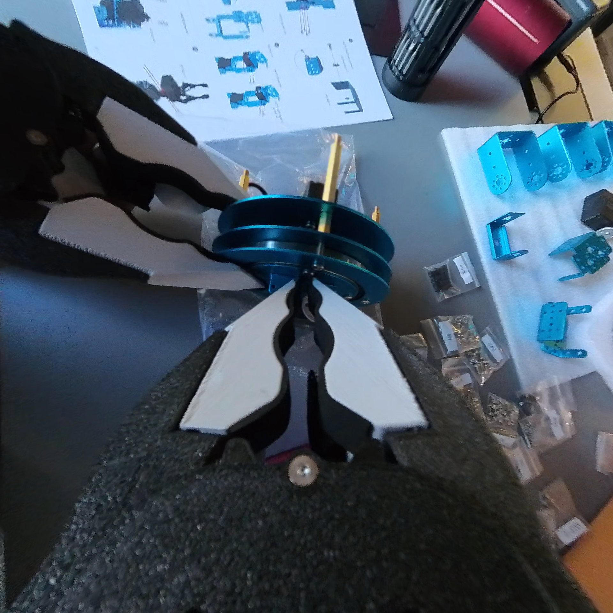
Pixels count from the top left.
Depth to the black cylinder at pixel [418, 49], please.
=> About 25.9 centimetres from the camera.
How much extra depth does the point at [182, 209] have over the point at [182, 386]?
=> Something like 10.1 centimetres.
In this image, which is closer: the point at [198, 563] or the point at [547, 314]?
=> The closer one is the point at [198, 563].
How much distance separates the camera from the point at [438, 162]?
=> Approximately 29.9 centimetres.
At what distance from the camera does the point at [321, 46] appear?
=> Its depth is about 28.8 centimetres.
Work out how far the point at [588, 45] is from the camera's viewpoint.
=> Depth: 39.5 centimetres.
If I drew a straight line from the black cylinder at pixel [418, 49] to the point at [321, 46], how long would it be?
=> Close to 10.4 centimetres.
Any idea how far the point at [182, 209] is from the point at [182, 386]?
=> Around 14.3 centimetres.
